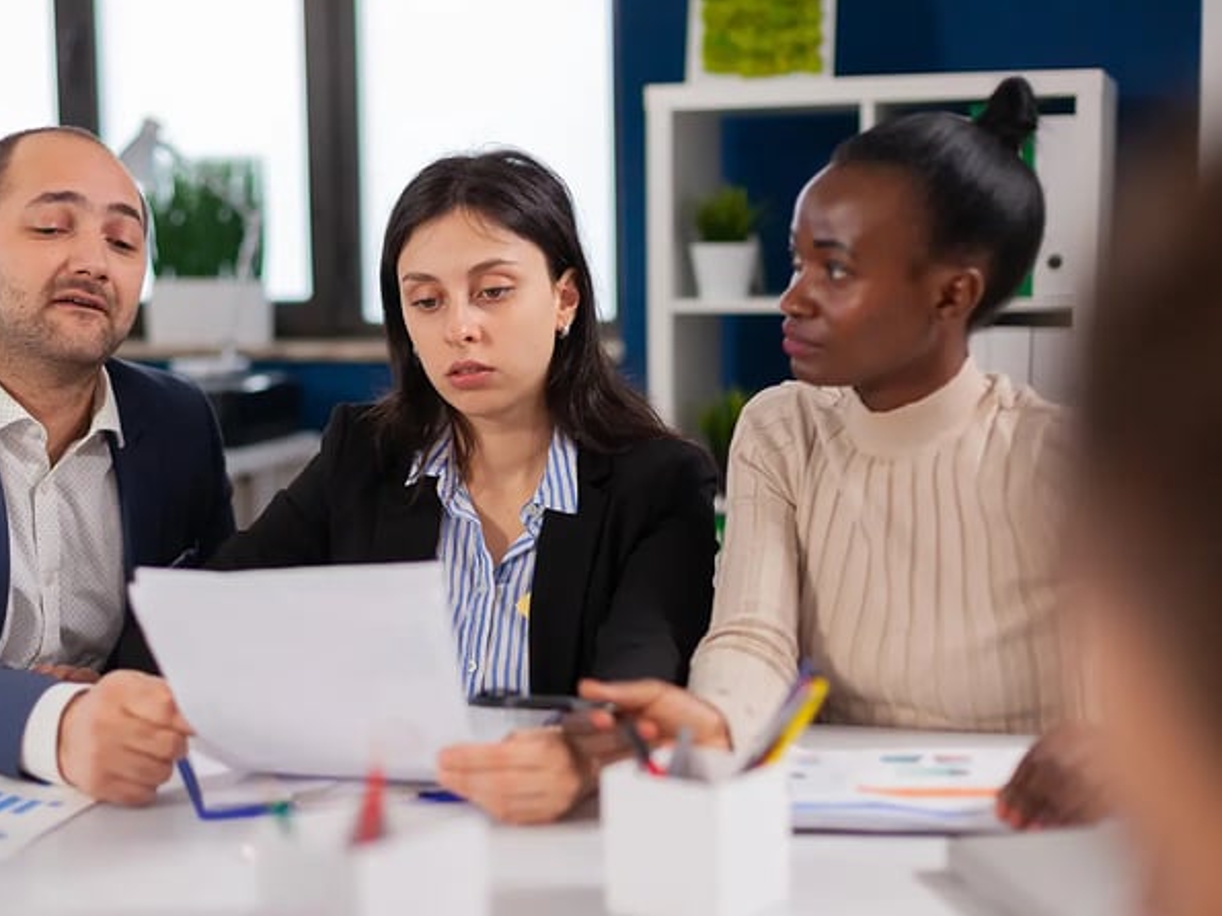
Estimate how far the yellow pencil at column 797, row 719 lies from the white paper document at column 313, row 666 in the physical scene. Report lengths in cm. 31.2 centimetres
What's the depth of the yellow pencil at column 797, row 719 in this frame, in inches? 58.9 inches
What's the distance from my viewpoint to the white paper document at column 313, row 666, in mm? 1619 millimetres
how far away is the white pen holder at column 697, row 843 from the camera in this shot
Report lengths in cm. 144.8 centimetres
